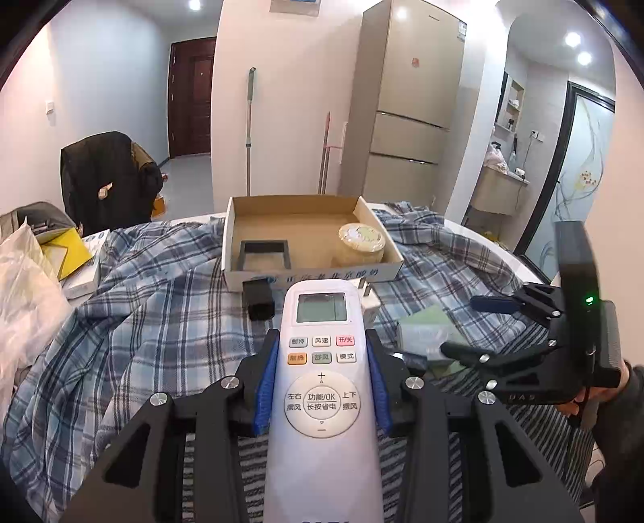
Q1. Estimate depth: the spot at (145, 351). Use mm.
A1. 203 millimetres

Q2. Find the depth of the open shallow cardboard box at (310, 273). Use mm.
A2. 302 millimetres

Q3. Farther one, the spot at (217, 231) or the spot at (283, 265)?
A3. the spot at (217, 231)

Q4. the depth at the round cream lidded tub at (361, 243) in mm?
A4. 331 millimetres

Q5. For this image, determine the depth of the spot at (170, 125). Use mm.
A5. 3015 millimetres

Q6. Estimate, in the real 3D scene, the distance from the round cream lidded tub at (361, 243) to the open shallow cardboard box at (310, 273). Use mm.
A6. 84 millimetres

